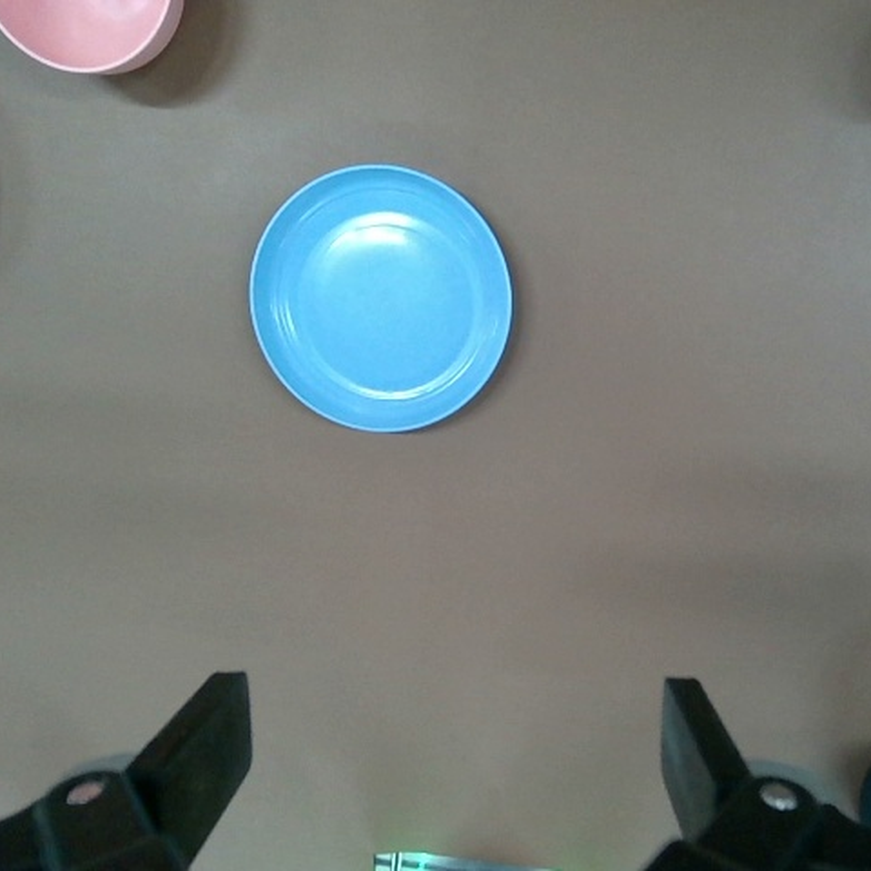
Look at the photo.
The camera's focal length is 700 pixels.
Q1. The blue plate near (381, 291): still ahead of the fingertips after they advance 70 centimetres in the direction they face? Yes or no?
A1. No

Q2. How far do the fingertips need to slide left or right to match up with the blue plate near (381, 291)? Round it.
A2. Something like 8 centimetres left.

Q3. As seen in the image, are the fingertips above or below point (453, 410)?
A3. The fingertips appear below point (453, 410) in the image.

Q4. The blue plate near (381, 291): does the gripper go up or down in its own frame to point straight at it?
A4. Move up.

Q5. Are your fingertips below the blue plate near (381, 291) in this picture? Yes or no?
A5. Yes.

